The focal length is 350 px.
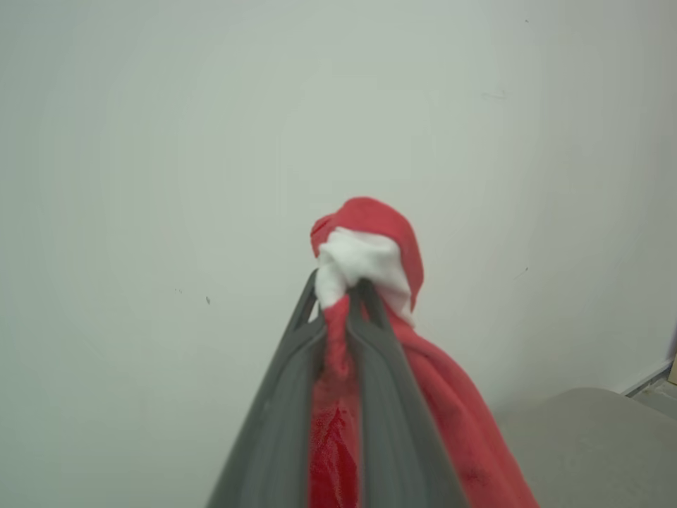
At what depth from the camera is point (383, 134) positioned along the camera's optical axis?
1.510 ft

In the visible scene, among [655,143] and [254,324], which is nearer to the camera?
[254,324]

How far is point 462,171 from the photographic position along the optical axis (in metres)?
0.532

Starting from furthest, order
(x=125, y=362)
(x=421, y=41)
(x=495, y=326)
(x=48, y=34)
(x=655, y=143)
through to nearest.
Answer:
(x=655, y=143) → (x=495, y=326) → (x=421, y=41) → (x=125, y=362) → (x=48, y=34)

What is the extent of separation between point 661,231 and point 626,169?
0.268 metres

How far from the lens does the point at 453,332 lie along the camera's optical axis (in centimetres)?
59.7

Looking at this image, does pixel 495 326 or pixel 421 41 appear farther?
pixel 495 326

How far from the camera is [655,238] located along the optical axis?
845 mm

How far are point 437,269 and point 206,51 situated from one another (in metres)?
0.426

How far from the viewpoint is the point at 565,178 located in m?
0.644

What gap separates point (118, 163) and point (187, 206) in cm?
7.6

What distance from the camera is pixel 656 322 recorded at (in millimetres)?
957

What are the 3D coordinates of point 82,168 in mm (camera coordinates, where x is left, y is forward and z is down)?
(248, 323, -84)

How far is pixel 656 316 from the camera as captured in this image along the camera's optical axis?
946mm

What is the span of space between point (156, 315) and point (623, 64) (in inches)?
35.74

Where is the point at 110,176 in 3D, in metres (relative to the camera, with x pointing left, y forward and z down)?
(0.227, 0.335, -0.077)

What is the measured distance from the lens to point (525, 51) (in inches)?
20.92

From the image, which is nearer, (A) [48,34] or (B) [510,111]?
(A) [48,34]

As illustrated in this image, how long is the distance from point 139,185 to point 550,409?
686mm

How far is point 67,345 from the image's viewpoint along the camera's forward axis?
1.126 ft

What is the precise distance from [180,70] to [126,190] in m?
0.133

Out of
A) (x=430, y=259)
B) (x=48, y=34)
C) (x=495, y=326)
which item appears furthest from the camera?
(x=495, y=326)

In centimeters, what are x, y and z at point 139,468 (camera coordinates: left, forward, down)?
(24.7, 39.7, 26.7)
